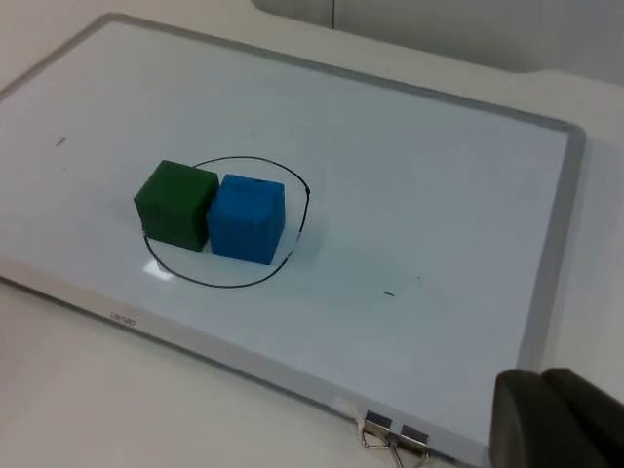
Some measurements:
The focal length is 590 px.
Given that the whiteboard @ (412, 292) won't move, must the blue cube @ (248, 209) go left or right to reach it?
right
For a robot that picked up the green cube @ (174, 200), which way would it carry it to reach the whiteboard @ (412, 292), left or right in the frame?
right
Does the green cube @ (174, 200) measure over 91 millimetres across? Answer yes or no.
no
If someone slid the blue cube @ (248, 209) over to the whiteboard @ (412, 292), would it travel up or down in the frame?
down
Within the camera frame, is the whiteboard @ (412, 292) situated up or down from the green cube @ (174, 200)?
down
